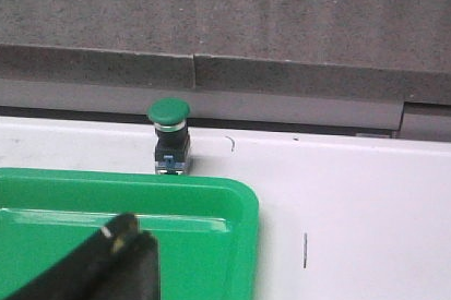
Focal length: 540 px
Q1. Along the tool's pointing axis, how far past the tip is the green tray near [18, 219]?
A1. That'd be 30.9 cm.

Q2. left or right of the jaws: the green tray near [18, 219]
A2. Should be left.

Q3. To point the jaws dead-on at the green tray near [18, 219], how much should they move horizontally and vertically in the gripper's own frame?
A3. Go 25.0 cm to the left and 19.4 cm down.

